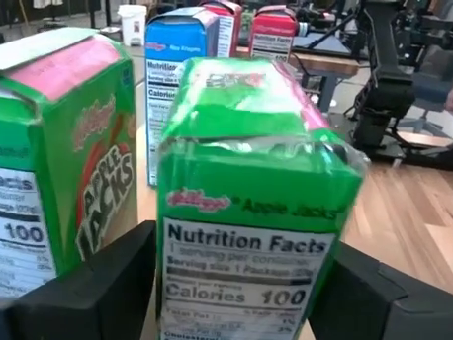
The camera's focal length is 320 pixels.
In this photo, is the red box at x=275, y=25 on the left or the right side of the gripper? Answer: right
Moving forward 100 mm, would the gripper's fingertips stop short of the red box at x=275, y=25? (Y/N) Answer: Y
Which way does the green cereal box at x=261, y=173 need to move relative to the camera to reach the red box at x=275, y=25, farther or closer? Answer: farther
